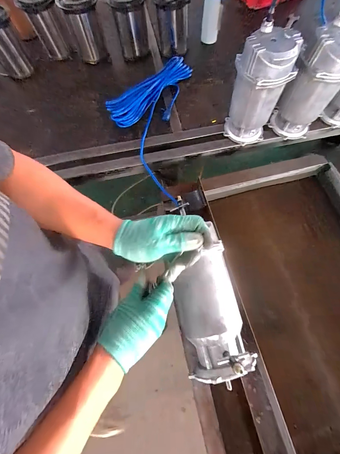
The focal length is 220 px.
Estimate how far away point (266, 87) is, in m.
0.574
